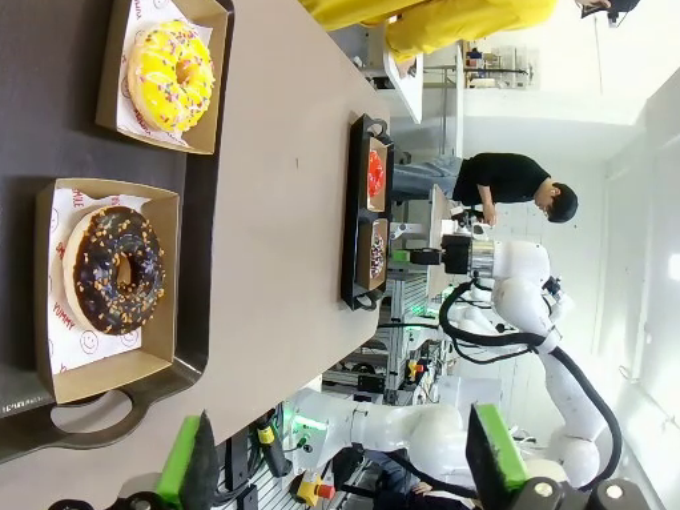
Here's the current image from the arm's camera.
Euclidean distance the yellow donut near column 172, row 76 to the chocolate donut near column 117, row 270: 16 centimeters
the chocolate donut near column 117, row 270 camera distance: 32 centimeters
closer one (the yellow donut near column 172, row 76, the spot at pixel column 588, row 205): the yellow donut near column 172, row 76
